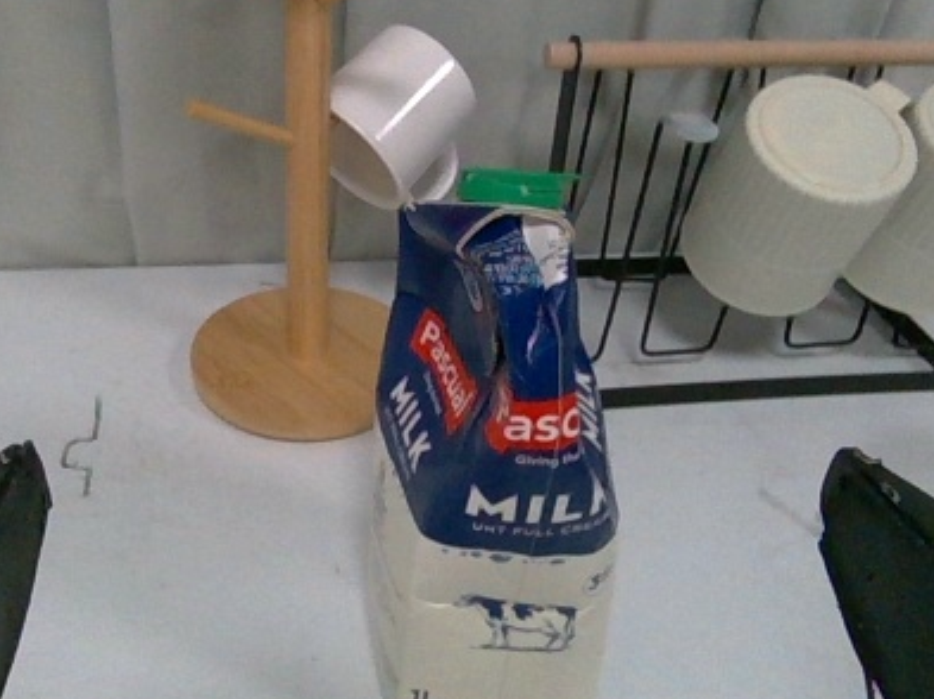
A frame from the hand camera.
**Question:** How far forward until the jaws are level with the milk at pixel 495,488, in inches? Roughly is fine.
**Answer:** 5 in

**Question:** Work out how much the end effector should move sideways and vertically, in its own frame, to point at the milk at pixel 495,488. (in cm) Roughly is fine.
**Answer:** 4 cm right, 12 cm down

